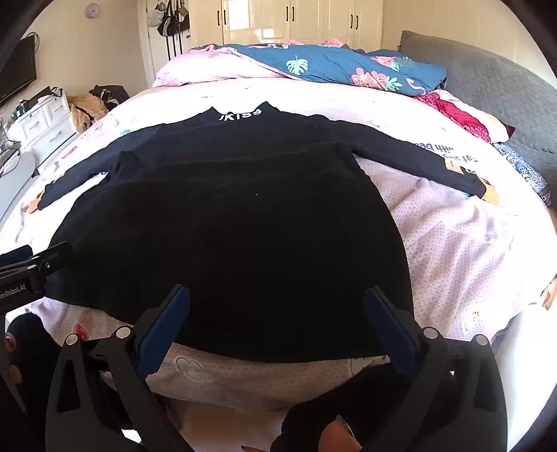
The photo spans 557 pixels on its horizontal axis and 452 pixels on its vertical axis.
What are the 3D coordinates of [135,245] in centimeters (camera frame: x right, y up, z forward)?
(-13.7, -1.7, 17.2)

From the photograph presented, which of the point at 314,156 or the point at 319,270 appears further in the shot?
the point at 314,156

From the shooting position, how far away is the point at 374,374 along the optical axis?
12.0 cm

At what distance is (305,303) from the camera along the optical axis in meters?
0.14

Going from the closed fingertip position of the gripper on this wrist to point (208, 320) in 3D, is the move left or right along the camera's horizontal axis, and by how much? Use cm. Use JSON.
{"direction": "left", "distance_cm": 4.9}

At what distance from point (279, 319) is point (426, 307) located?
0.387 feet

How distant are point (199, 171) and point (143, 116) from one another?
47.5 cm

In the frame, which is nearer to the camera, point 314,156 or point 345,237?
point 345,237

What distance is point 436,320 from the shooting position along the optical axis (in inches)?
4.89

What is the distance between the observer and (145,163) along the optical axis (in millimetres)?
291

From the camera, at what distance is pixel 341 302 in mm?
137

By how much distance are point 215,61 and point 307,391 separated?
4.527 ft

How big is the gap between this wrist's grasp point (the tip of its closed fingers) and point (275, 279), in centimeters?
2.1

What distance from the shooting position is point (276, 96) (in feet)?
1.78

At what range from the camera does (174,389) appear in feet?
0.37

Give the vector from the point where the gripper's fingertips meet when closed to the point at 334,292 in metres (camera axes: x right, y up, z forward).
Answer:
(0.038, -0.009, 0.012)

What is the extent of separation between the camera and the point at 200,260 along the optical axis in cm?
16.2

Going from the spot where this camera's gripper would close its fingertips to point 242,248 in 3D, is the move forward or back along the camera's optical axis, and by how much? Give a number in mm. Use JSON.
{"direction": "forward", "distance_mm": 39}

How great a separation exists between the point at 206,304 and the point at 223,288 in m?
0.02

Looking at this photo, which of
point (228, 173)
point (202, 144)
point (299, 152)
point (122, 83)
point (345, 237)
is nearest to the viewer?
point (345, 237)

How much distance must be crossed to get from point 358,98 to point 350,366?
0.70m

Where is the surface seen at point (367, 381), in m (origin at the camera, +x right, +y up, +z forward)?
(0.067, -0.114, 0.118)

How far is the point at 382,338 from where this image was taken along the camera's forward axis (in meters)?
0.08

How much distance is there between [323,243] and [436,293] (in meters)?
0.11

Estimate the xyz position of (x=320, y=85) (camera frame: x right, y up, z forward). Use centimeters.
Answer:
(19.4, 63.7, 78.6)

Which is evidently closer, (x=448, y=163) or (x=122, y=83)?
(x=448, y=163)

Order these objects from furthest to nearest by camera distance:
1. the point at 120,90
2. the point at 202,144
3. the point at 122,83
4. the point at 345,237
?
the point at 122,83
the point at 120,90
the point at 202,144
the point at 345,237
